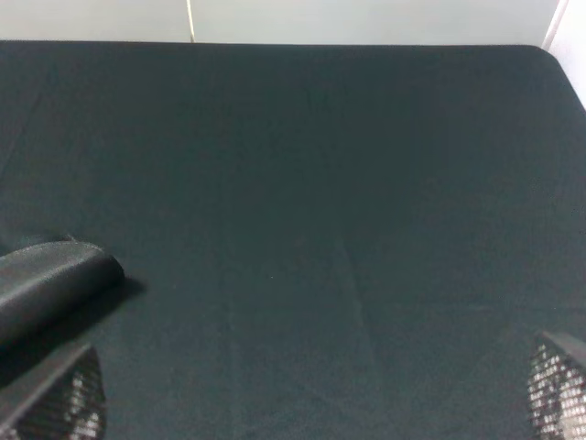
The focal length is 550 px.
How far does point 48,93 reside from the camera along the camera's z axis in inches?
22.82

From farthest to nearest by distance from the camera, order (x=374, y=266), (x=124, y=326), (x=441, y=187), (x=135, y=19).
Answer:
(x=135, y=19) > (x=441, y=187) > (x=374, y=266) > (x=124, y=326)

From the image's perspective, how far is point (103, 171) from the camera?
50.4cm

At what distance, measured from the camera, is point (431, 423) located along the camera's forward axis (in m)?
0.35

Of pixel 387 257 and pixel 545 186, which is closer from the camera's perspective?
pixel 387 257

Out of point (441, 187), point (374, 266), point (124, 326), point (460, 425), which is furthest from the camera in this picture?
point (441, 187)

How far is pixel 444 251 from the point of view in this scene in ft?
1.48

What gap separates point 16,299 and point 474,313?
318 mm

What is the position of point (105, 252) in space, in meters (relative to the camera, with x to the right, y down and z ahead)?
(-0.135, 0.021, 0.405)

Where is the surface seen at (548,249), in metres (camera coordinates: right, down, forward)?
(0.210, 0.021, 0.454)

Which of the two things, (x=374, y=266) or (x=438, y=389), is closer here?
(x=438, y=389)

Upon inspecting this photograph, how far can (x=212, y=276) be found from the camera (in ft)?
1.40

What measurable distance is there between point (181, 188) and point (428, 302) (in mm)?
233

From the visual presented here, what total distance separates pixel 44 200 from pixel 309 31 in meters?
0.39

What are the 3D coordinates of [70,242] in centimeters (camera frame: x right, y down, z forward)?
(-17.6, 1.5, 44.5)

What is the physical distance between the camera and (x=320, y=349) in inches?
15.21

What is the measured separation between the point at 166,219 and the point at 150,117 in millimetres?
145

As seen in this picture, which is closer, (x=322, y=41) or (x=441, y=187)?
(x=441, y=187)

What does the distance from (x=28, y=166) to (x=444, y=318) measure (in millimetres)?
379

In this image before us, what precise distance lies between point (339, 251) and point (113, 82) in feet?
1.07

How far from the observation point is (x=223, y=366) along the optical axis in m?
0.38

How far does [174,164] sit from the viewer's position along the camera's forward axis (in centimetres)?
51.4

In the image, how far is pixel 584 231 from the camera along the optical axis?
1.538 ft
